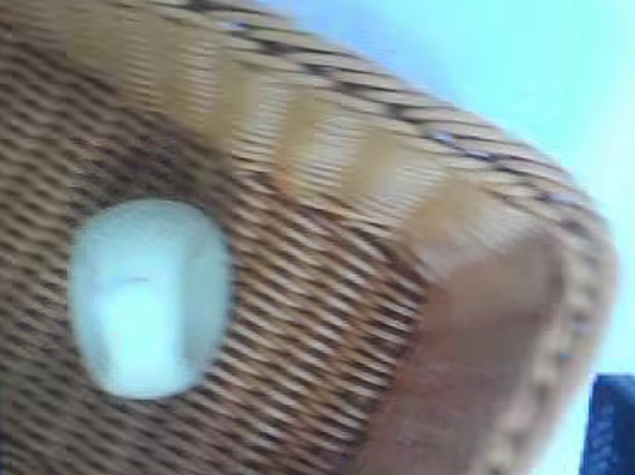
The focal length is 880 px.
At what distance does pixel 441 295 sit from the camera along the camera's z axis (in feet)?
0.988

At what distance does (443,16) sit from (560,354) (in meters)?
0.141

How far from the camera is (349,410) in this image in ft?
0.997

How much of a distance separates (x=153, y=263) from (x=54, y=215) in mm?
60

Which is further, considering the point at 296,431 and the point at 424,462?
the point at 296,431

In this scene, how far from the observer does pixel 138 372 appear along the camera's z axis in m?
0.276

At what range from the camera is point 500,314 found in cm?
25.4

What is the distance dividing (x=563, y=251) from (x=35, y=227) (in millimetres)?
186

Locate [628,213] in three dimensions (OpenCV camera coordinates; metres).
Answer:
(0.104, -0.008, 0.298)

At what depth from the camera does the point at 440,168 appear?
23.5 cm

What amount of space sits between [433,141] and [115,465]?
0.159m

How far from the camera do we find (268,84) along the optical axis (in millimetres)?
244

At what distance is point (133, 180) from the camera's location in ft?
1.031

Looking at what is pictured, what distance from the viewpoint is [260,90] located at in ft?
0.823

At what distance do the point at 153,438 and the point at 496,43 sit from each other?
18.1 centimetres

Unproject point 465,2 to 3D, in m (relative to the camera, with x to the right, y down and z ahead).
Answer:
(0.052, -0.083, 0.309)

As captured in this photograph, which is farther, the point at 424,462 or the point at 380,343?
the point at 380,343

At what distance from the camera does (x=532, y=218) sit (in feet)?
0.741

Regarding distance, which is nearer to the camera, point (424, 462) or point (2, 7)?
point (424, 462)

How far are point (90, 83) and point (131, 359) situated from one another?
0.107 metres

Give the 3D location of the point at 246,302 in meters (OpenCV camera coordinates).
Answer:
(-0.025, 0.023, 0.308)
